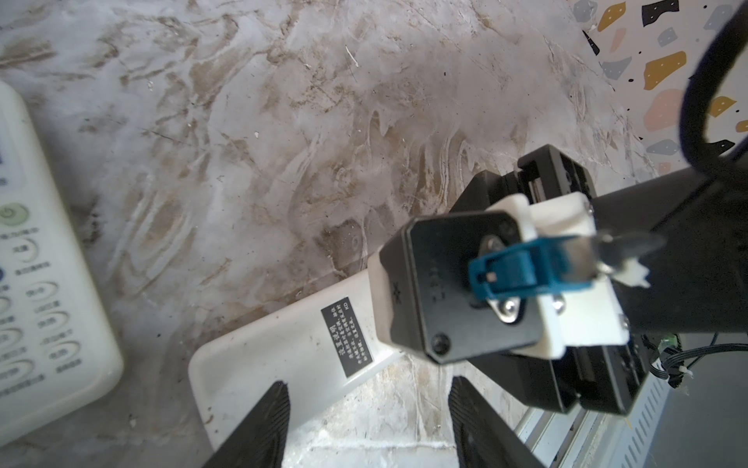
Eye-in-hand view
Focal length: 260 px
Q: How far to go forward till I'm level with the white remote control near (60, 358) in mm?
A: 9 millimeters
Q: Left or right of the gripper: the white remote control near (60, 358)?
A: left
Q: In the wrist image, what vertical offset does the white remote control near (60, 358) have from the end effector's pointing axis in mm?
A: up by 10 millimeters
